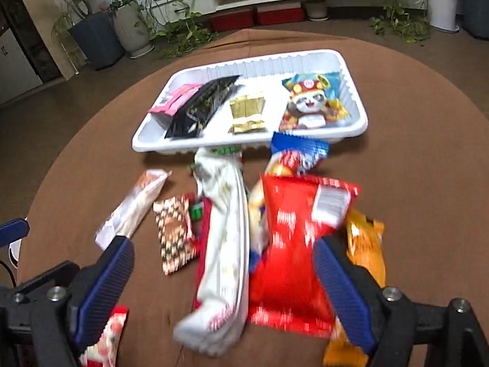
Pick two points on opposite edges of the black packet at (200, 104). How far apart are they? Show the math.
Real span ≈ 3.7 cm
Opposite edges: (191, 97), (213, 114)
Apparent span = √((213 - 191)² + (114 - 97)²) = 28 px
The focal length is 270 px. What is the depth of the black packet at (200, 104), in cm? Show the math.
Depth = focal length · real span / apparent span = 270 · 3.7 / 28 = 35.7 cm
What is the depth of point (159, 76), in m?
0.529
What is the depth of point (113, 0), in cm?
181.2
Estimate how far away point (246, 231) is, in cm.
19.5
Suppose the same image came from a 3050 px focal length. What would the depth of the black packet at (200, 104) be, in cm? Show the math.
Depth = focal length · real span / apparent span = 3050 · 3.7 / 28 = 403.0 cm
